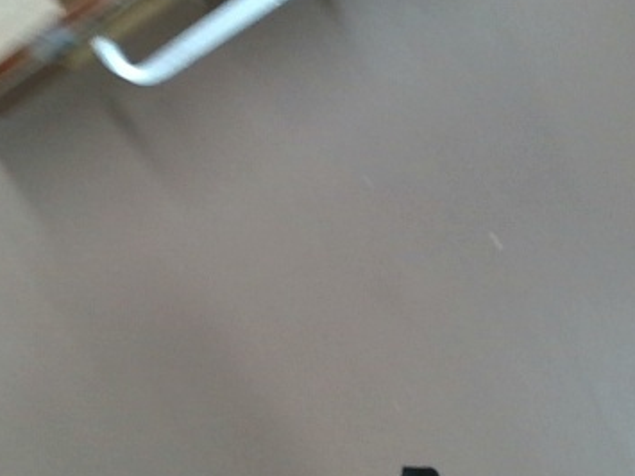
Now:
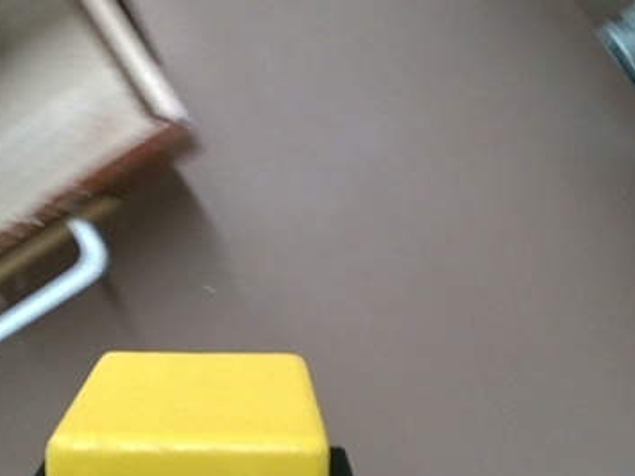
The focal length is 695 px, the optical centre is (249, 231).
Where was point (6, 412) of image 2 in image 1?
[207, 124]
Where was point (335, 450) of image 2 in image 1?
on the gripper
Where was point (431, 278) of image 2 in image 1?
out of view
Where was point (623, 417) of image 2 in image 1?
out of view
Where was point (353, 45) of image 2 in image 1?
out of view
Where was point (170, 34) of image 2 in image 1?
out of view
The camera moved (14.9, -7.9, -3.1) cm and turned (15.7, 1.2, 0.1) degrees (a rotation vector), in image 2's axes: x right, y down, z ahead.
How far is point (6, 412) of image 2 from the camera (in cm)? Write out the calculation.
Match in image 1: (207, 124)
Lens distortion: small
Corrected for the turn = (207, 124) rotated by (-15.7, -1.2, -0.1) degrees = (192, 316)
Disparity in x = 192 − 6 = 186 px
Pixels from centre = 192 − 249 = -57 px
Depth = (focal length × move right − pixels from centre × move ahead) ÷ disparity = (695 × 14.9 − (-57) × (-3.1)) ÷ 186 = (10355.5 − 176.7) ÷ 186 = 10178.8 ÷ 186 = 54.7 cm
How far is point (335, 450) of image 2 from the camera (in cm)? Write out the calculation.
Match in image 1: it moves with the camera, so can't triangulate
Depth by eye ≈ 14.9 cm
